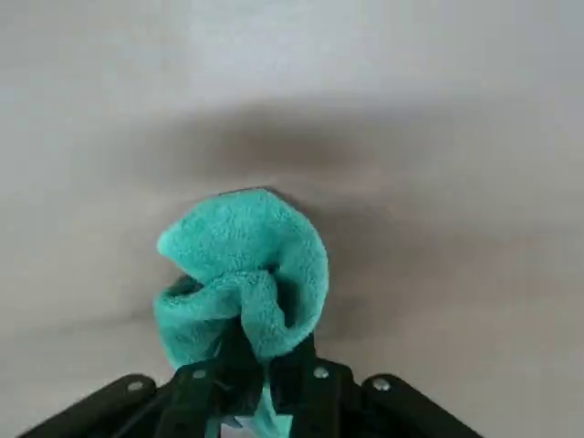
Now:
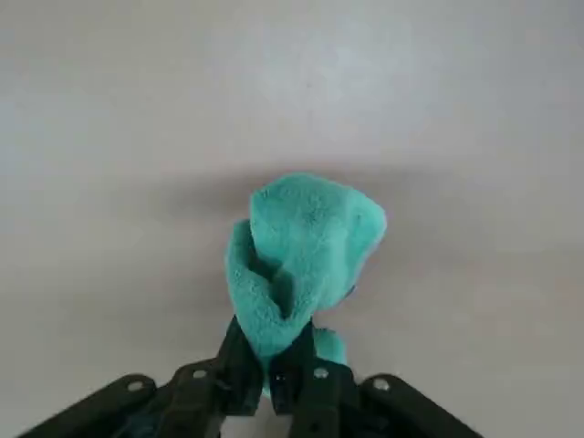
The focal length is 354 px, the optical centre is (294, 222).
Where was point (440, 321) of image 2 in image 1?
[45, 383]
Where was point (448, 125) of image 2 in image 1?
out of view
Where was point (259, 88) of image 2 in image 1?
out of view
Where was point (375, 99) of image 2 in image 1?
out of view
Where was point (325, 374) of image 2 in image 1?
on the gripper
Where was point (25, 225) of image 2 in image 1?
out of view
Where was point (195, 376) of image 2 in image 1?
on the gripper
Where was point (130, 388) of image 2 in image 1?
on the gripper
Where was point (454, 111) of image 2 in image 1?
out of view
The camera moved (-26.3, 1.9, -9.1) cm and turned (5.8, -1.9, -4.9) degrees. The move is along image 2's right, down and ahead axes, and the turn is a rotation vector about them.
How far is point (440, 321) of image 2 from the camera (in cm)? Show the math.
In image 1: (45, 383)
Lens distortion: small
Corrected for the turn = (45, 383) rotated by (-5.8, 1.9, 4.9) degrees = (36, 401)
Parallax in x = 36 - 440 = -404 px
Pixels from centre = 36 - 294 = -258 px
Depth = (focal length × move right - pixels from centre × move ahead) / parallax = (354 × (-26.3) - (-258) × (-9.1)) / (-404) = (-9310.2 - 2347.8) / (-404) = -11658 / (-404) = 28.9 cm
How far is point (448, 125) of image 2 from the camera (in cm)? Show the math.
In image 1: out of view, so can't triangulate
Depth by eye ≈ 24.6 cm
